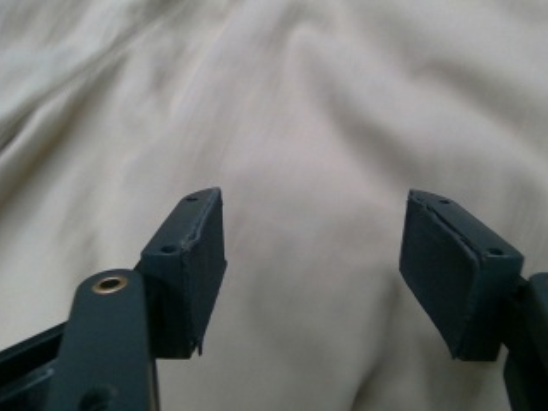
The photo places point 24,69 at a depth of 8.0 in.
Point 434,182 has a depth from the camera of 5.5 in.
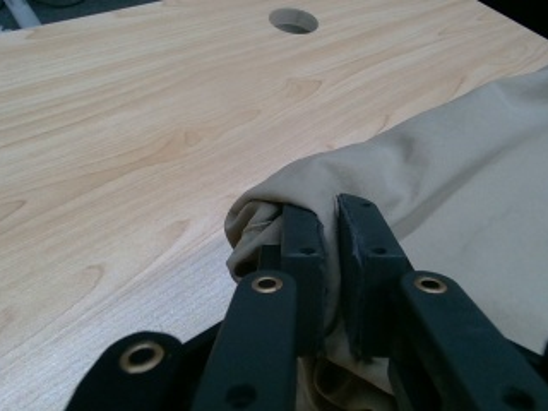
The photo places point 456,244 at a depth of 5.1 in.
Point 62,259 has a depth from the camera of 7.8 in.
